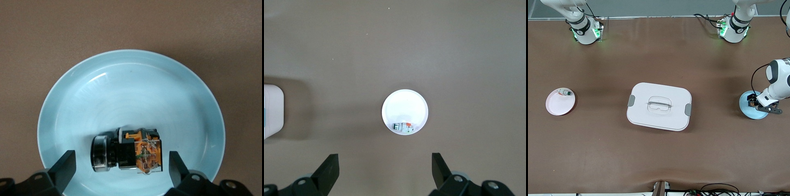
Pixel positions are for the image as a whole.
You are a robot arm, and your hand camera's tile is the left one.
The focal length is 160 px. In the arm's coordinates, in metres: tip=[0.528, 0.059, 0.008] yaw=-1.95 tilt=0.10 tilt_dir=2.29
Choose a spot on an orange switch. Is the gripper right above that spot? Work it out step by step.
Orange switch: pixel (129, 152)
Where the gripper would land: (122, 159)
Offset right in the picture ≈ 0.009 m
Offset up in the picture ≈ 0.018 m
Picture right, in the arm's axes = (cos(yaw), sin(yaw)) = (cos(-1.95), sin(-1.95)) = (-0.370, -0.929)
Picture up, in the arm's axes = (-sin(yaw), cos(yaw)) = (0.929, -0.370)
Move = offset right × picture right + offset up × picture up = 0.009 × (-0.370, -0.929) + 0.018 × (0.929, -0.370) = (0.013, -0.015) m
New position = tip + move = (0.528, 0.059) + (0.013, -0.015) = (0.541, 0.044) m
Length of the move = √(0.013² + (-0.015)²) = 0.01985 m
Lined up (within 0.02 m)? 0.01985 < 0.02, so yes
